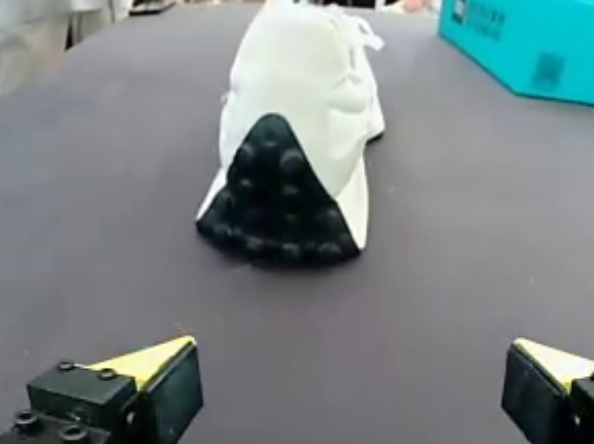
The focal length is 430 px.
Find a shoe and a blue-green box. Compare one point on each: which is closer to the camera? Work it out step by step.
Shoe: pixel (287, 203), depth ≈ 19.3 cm
Blue-green box: pixel (552, 43), depth ≈ 47.6 cm
Depths: 19.3 < 47.6
Answer: shoe
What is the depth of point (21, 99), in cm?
37.1
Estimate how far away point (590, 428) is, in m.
0.062
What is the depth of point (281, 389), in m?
0.154
